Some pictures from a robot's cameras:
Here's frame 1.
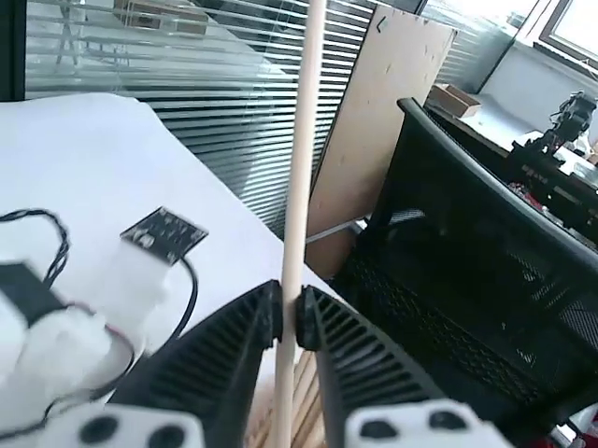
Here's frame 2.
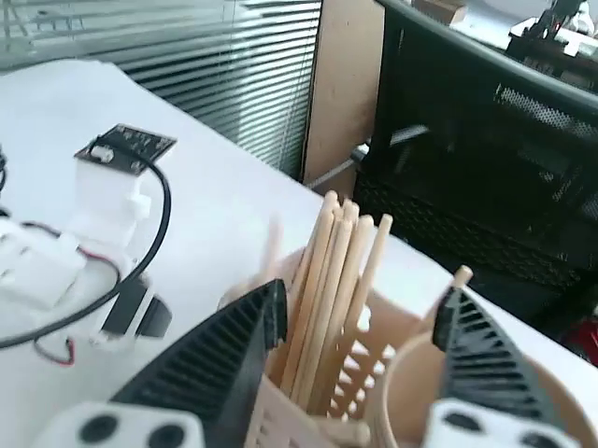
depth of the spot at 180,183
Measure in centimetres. 47.9 centimeters
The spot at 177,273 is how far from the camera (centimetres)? 38.5 centimeters
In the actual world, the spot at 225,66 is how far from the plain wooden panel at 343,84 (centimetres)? 39.2 centimeters
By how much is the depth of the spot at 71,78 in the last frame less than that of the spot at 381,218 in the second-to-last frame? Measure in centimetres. 17.0 centimeters
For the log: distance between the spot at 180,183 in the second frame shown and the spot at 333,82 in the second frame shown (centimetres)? 80.9 centimeters
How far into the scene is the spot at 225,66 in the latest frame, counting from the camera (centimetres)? 96.4 centimeters
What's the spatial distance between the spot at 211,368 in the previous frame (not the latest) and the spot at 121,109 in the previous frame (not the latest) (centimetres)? 65.7 centimeters
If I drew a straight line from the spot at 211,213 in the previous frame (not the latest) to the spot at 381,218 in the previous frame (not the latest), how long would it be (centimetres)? 33.1 centimeters
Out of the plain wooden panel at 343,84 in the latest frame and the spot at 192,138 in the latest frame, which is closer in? the spot at 192,138 in the latest frame
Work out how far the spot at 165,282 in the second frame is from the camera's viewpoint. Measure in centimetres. 37.4 centimeters
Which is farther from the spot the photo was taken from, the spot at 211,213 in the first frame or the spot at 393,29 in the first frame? the spot at 393,29 in the first frame
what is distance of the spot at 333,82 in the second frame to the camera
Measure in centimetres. 117.6 centimeters
